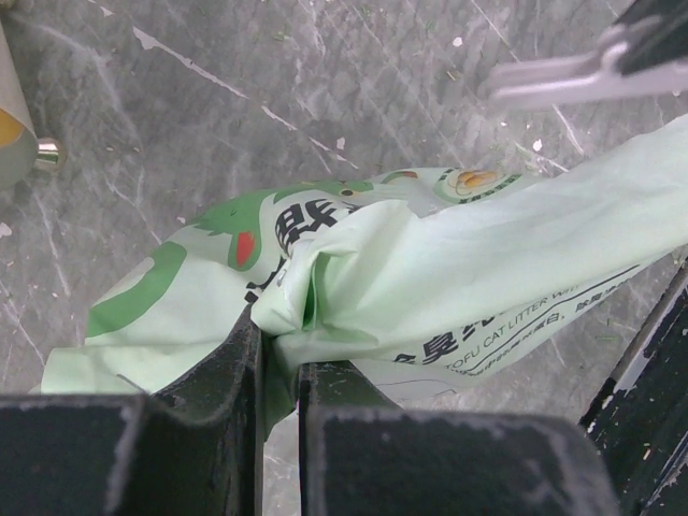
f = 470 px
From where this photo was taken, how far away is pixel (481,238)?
120mm

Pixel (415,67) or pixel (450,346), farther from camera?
pixel (415,67)

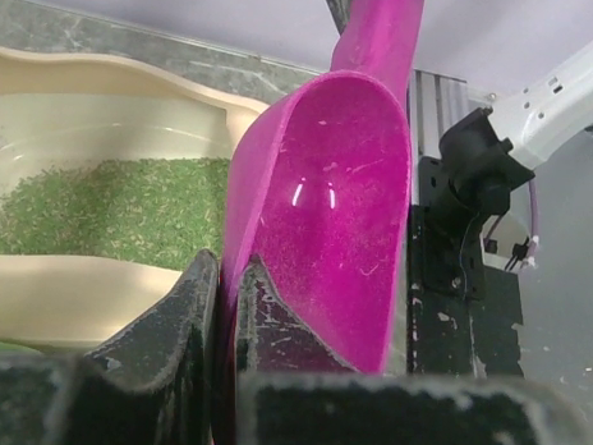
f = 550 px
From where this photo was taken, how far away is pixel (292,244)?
179mm

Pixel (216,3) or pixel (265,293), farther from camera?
pixel (216,3)

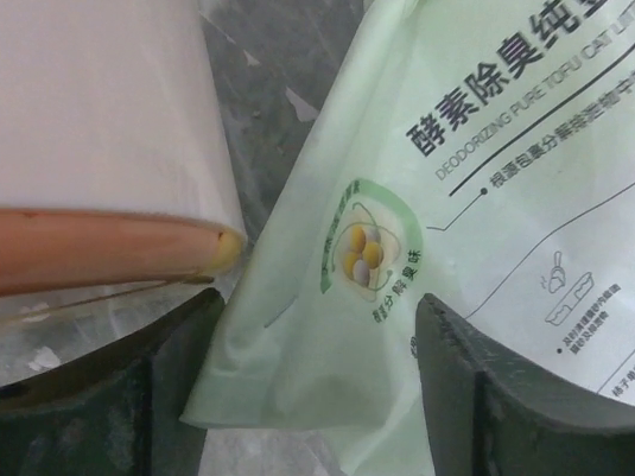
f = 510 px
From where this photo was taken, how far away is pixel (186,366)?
112mm

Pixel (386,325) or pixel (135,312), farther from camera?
pixel (135,312)

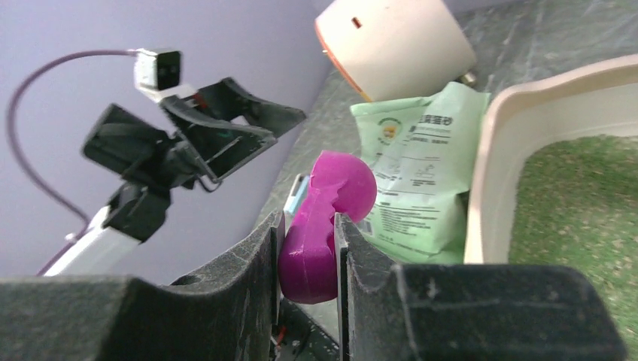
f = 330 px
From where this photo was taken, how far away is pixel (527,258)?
417mm

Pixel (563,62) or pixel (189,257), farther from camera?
pixel (189,257)

